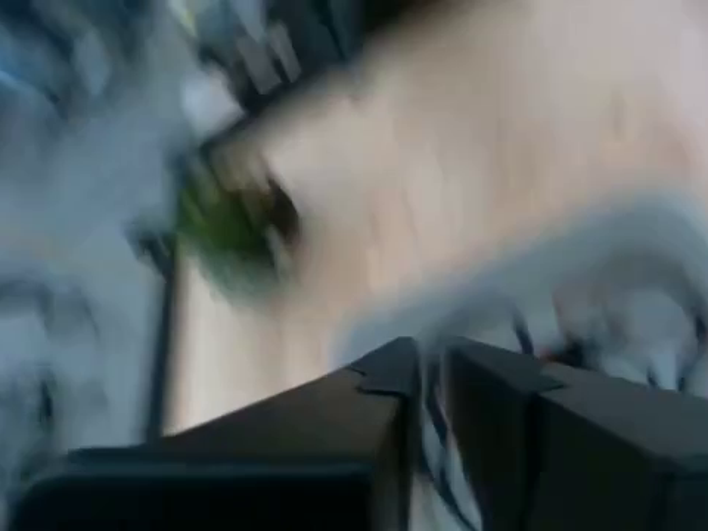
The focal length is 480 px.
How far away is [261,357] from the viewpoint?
41.0 cm

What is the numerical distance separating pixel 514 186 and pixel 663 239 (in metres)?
0.108

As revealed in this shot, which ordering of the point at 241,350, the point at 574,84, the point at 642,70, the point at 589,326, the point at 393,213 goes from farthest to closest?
the point at 241,350 → the point at 393,213 → the point at 574,84 → the point at 642,70 → the point at 589,326

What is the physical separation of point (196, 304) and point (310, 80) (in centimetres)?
26.7

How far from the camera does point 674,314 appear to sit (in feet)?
0.767

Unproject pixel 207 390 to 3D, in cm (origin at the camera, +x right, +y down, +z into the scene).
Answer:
(-13.2, 11.3, 43.7)

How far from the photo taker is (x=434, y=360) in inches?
11.61

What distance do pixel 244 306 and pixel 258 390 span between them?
0.283 ft

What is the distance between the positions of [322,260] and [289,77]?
25.3cm

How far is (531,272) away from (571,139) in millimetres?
113

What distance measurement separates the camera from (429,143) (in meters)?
0.384

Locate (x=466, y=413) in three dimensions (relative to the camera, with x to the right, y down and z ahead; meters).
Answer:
(0.021, 0.027, 0.086)

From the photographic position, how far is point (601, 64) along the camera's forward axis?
0.317 meters

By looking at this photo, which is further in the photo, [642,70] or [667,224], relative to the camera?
[642,70]

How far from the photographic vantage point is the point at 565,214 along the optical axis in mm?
293

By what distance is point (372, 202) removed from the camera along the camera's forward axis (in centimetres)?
39.9

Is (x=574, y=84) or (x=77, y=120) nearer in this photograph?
(x=574, y=84)

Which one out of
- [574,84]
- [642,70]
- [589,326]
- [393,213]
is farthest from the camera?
[393,213]

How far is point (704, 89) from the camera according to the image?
0.269 meters

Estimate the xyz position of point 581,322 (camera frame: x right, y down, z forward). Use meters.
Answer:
(0.128, 0.032, 0.261)

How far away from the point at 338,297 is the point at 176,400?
0.657 ft

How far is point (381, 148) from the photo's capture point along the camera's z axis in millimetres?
417

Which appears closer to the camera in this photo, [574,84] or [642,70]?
[642,70]
